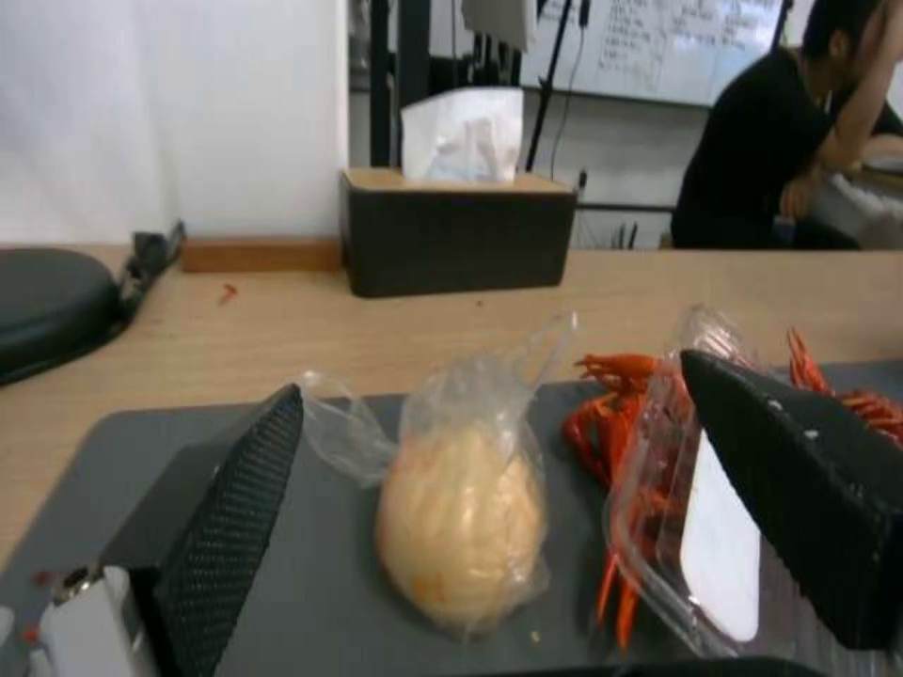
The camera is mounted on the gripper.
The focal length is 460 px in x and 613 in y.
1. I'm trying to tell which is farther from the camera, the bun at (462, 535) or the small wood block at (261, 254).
The small wood block
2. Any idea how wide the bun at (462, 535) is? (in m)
0.074 m
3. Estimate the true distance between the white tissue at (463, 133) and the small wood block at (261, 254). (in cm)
22.4 cm
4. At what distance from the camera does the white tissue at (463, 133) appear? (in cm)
46.4 cm
